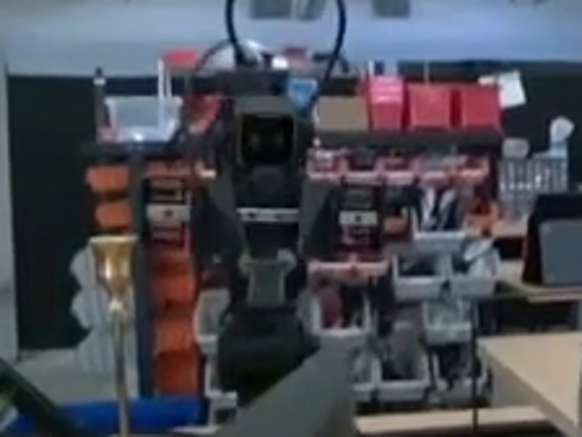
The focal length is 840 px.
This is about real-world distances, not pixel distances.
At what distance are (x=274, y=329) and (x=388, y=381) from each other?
1907mm

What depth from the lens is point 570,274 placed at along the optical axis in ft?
8.139

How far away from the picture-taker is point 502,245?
272.9cm

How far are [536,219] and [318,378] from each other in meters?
2.495

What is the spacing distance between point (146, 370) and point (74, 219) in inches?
49.08

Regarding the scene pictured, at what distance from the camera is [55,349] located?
3.930 metres

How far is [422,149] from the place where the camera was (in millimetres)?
2441

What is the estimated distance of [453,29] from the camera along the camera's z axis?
15.268 ft

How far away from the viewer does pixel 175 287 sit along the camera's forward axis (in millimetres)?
2864

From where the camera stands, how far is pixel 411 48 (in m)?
4.654

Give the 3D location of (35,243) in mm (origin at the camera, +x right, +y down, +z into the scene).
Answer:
(-1158, 117, 4023)

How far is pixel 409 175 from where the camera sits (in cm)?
244.3

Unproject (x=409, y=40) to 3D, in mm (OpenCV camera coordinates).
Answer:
(666, -982, 4660)

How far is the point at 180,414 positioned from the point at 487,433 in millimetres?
1918

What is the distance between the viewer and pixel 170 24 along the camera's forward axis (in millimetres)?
4655

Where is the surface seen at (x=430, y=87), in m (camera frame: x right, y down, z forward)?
(0.411, -0.381, 2.447)
